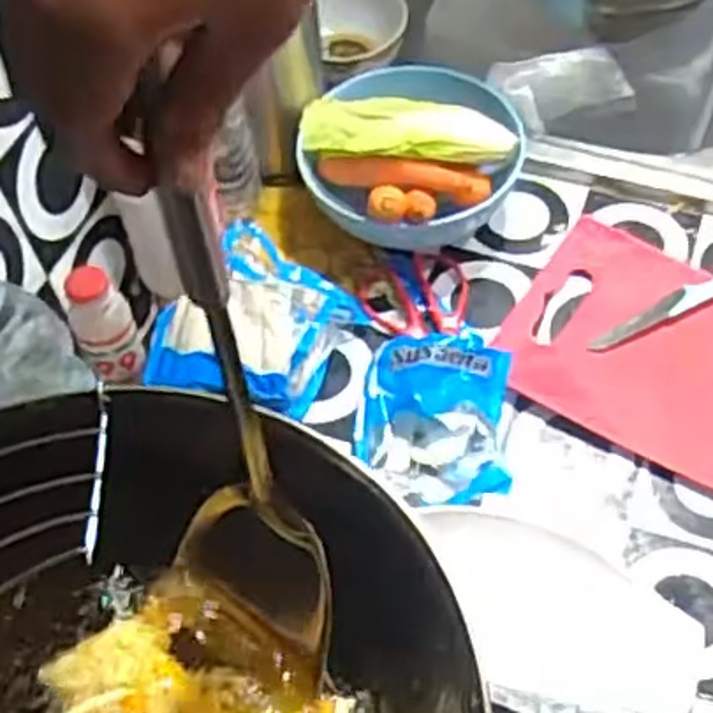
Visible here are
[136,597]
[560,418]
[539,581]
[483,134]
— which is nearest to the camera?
[136,597]

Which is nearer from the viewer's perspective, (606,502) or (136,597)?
(136,597)

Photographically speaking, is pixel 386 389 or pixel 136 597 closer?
pixel 136 597

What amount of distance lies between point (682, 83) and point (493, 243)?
249mm

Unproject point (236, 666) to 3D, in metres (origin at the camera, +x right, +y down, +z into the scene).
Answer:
(-0.053, 0.139, 0.449)

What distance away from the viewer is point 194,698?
44.3 cm

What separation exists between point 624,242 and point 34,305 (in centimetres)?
45.7

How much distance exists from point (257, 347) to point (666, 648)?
0.335m

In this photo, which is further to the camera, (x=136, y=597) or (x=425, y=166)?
(x=425, y=166)

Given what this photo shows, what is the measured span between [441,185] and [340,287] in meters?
0.114

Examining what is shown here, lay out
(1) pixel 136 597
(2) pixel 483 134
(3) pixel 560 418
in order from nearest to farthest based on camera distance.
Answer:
(1) pixel 136 597 → (3) pixel 560 418 → (2) pixel 483 134

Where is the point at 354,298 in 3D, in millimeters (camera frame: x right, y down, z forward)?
(-1, -45, 766)

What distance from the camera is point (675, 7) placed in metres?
0.845

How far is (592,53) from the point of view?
849 mm

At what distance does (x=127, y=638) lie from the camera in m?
0.461

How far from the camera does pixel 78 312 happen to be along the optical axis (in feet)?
2.236

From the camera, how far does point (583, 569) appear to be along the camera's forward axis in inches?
25.15

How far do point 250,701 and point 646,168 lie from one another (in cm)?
59.0

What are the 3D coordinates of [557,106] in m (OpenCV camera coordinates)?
(0.178, -0.222, 0.870)

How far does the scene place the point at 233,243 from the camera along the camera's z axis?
765 mm

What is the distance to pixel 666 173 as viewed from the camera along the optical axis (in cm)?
83.7

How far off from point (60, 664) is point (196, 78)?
30.4cm

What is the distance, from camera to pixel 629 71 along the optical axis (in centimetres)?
87.0
